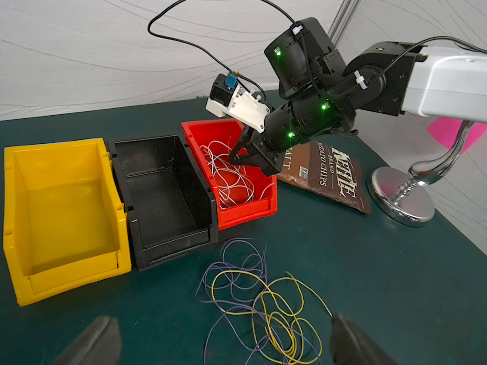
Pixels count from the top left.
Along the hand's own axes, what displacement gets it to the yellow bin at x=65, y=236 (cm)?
left by 21.6 centimeters / down by 15.6 centimeters / forward by 24.5 centimeters
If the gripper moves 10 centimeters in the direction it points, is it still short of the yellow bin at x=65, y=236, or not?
yep
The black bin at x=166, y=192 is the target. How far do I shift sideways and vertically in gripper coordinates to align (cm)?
left by 9.8 centimeters / down by 15.2 centimeters
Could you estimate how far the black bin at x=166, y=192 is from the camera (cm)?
47.6 centimeters
